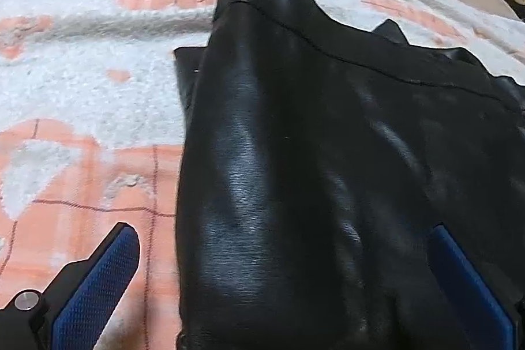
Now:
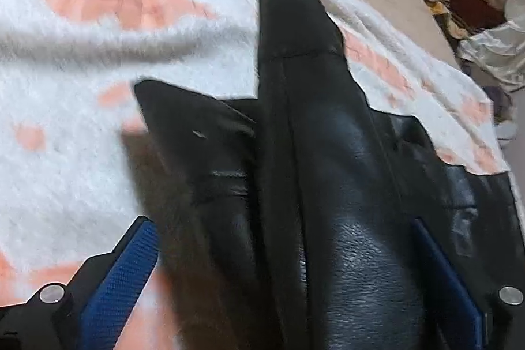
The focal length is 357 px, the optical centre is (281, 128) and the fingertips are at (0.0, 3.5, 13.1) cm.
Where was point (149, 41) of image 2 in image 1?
[201, 13]
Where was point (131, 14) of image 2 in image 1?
[187, 0]
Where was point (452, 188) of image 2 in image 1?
[505, 94]
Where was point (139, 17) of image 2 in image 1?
[194, 3]
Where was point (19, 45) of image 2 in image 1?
[106, 25]
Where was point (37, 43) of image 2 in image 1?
[118, 22]
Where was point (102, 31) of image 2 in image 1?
[165, 11]
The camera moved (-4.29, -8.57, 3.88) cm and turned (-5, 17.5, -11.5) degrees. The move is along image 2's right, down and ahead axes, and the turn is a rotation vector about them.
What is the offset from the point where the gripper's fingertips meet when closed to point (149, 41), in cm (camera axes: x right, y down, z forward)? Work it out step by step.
In image 1: (201, 13)
Lens distortion: large, but it has little effect on this depth
Without the rotation = (201, 13) rotated by (5, -17.5, 11.5) degrees = (103, -67)
Disparity in y = -67 - 41 = -108 px
Pixels from centre = -67 - 128 = -195 px
Depth = (focal length * move down - pixels from centre * move ahead) / disparity = (357 * (-8.57) - (-195) * 3.88) / (-108) = (-3059.49 - (-756.6)) / (-108) = -2302.89 / (-108) = 21.3 cm
Right of the camera ~ -8.5 cm
Down from the camera ~ -5.6 cm
From the fingertips = (right, down, depth) - fingertips = (-8.5, -5.6, 21.3) - (0.0, 3.5, 13.1) = (-8.5, -9.1, 8.2) cm
Between the fingers? no
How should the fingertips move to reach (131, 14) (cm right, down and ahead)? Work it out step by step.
In image 1: (187, 0)
Lens distortion: large, but it has little effect on this depth
Without the rotation = (187, 0) rotated by (5, -17.5, 11.5) degrees = (87, -88)
Disparity in y = -88 - 14 = -102 px
Pixels from centre = -88 - 128 = -216 px
Depth = (focal length * move down - pixels from centre * move ahead) / disparity = (357 * (-8.57) - (-216) * 3.88) / (-102) = (-3059.49 - (-838.08)) / (-102) = -2221.41 / (-102) = 21.8 cm
Right of the camera ~ -10.1 cm
Down from the camera ~ -7.8 cm
From the fingertips = (right, down, depth) - fingertips = (-10.1, -7.8, 21.8) - (0.0, 3.5, 13.1) = (-10.1, -11.3, 8.7) cm
Between the fingers? no
